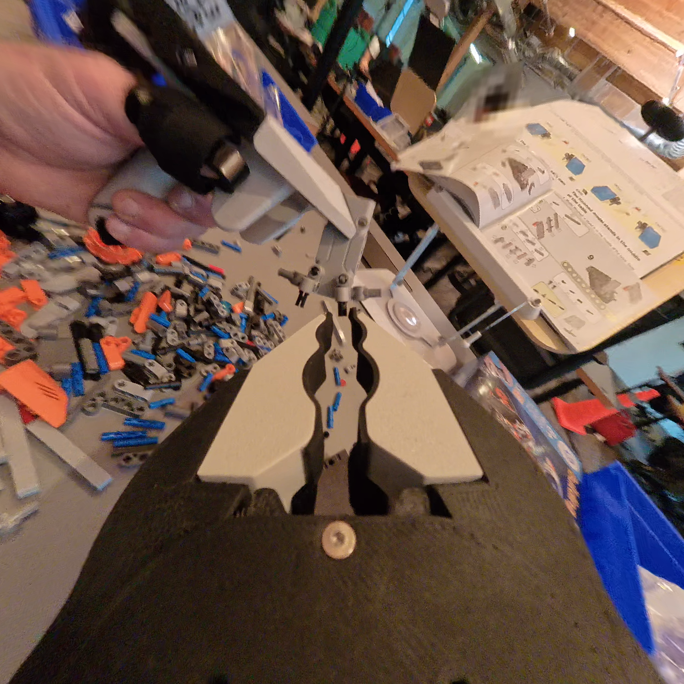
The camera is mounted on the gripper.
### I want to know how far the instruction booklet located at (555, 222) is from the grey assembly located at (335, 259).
362 millimetres

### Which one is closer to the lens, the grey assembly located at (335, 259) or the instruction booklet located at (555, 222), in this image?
the grey assembly

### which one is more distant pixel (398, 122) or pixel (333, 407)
pixel (398, 122)

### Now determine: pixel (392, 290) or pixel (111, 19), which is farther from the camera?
pixel (392, 290)

